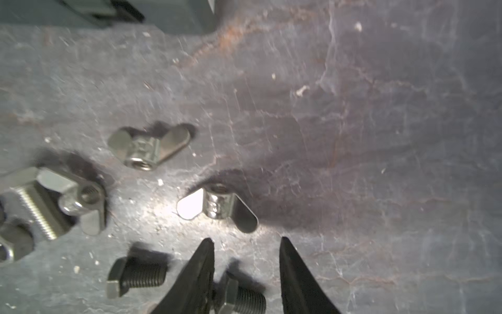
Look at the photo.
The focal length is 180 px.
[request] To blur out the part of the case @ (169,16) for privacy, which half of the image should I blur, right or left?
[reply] left
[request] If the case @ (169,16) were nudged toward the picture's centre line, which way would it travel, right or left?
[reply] right
